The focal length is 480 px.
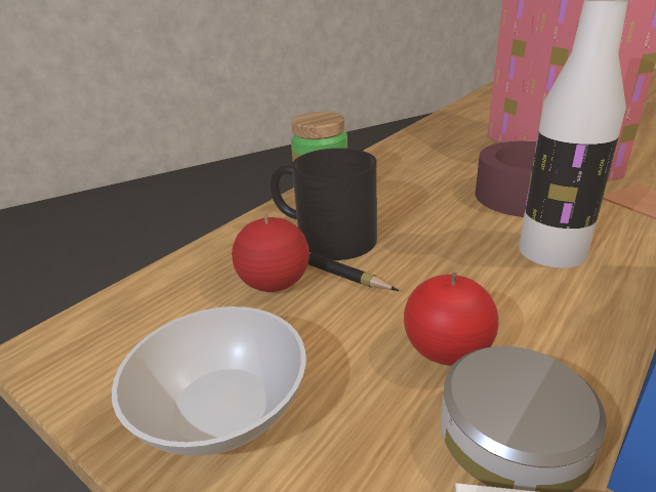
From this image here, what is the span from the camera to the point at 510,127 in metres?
0.691

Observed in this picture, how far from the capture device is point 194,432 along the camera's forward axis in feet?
0.969

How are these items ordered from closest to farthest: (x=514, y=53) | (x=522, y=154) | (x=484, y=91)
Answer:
(x=522, y=154)
(x=514, y=53)
(x=484, y=91)

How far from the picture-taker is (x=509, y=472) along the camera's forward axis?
242mm

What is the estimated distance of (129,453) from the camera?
28.9 centimetres

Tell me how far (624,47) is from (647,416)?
1.413 feet

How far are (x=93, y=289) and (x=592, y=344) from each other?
1593 mm

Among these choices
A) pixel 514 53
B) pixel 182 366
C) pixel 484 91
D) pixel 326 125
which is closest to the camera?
pixel 182 366

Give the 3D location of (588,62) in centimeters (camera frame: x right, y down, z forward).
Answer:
(19.4, -13.7, 35.9)

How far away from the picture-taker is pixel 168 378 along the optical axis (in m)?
0.324

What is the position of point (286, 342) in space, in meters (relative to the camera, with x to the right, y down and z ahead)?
(-0.028, 0.065, 0.324)

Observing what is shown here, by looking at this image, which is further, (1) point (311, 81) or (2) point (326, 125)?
(1) point (311, 81)

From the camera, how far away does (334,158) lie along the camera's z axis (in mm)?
492

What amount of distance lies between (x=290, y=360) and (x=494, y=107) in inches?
22.07

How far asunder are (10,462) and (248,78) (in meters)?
2.010

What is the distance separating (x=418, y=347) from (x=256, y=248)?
15.1 cm

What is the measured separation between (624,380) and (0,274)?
6.435 ft

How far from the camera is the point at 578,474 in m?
0.243

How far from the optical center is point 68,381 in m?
0.344

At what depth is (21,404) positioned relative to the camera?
1.081ft

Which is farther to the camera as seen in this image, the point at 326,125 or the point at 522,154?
the point at 522,154

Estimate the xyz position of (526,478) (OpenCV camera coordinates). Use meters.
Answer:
(0.099, 0.116, 0.240)

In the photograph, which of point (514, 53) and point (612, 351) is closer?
point (612, 351)
